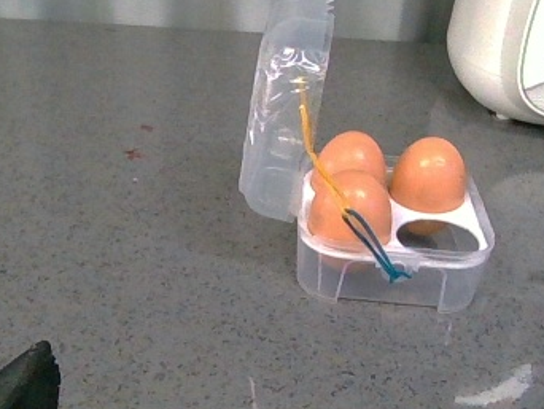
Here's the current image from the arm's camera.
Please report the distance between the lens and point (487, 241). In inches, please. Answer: 13.0 inches
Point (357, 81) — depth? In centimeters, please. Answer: 63.0 centimeters
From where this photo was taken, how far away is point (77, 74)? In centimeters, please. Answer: 60.8 centimeters
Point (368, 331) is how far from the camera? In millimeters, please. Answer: 311 millimeters
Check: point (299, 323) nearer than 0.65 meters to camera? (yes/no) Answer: yes
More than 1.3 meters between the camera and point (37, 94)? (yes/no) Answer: no
